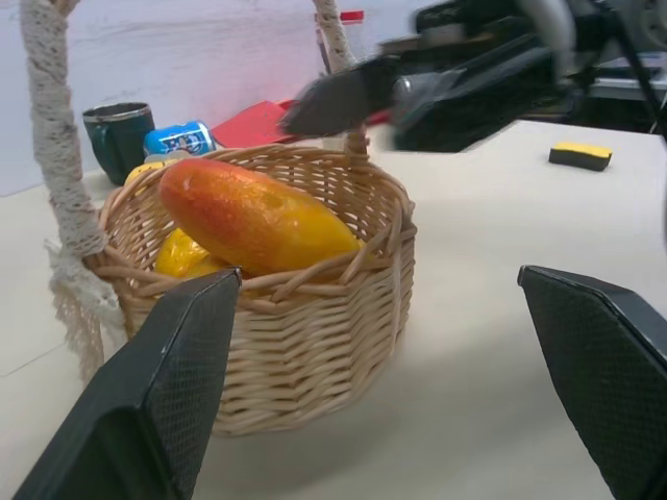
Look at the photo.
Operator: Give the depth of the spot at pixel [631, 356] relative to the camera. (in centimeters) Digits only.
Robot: 6.5
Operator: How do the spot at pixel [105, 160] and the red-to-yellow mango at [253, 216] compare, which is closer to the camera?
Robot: red-to-yellow mango at [253, 216]
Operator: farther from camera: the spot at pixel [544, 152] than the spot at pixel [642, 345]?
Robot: Yes
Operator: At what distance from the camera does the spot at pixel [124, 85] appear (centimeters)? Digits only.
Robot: 61.3
